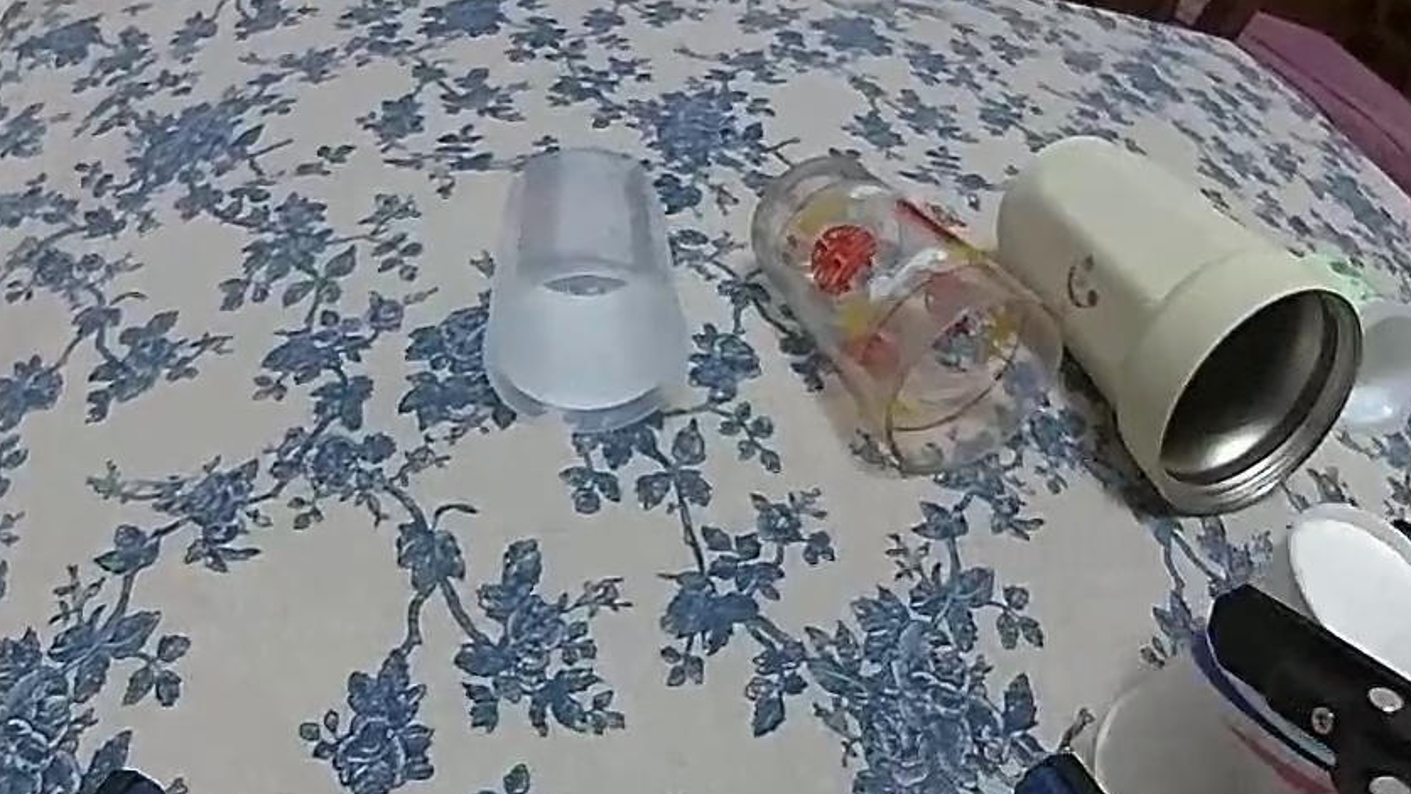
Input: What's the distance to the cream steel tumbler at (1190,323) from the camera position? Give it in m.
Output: 0.273m
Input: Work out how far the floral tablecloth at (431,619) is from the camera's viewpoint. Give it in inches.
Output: 10.4in
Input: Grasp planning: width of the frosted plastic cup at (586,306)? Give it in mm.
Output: 55mm
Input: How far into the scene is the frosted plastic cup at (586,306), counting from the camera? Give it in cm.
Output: 30.3cm
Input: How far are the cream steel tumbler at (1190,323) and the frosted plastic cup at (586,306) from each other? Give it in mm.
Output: 184mm
